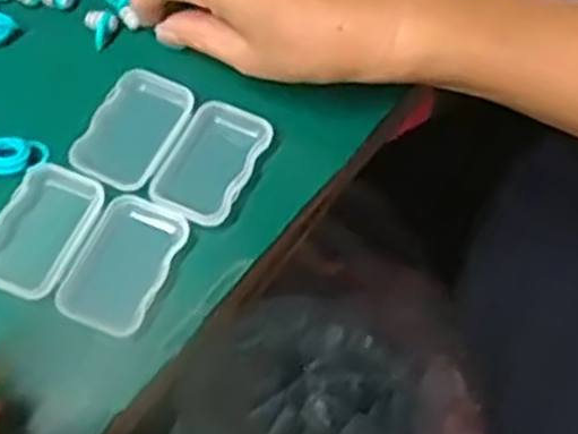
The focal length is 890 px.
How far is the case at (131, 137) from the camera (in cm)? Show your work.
Endpoints: (169, 79), (100, 181)
True size ≈ 5.6 cm
Size in the image = √((169 − 100)² + (181 − 79)²) = 123 px
Depth = focal length × true size ÷ size in the image = 890 × 5.6 ÷ 123 = 40.5 cm
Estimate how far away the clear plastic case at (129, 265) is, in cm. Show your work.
Endpoints: (156, 204), (89, 327)
True size ≈ 5.8 cm
Size in the image = √((156 − 89)² + (327 − 204)²) = 140 px
Depth = focal length × true size ÷ size in the image = 890 × 5.8 ÷ 140 = 36.9 cm
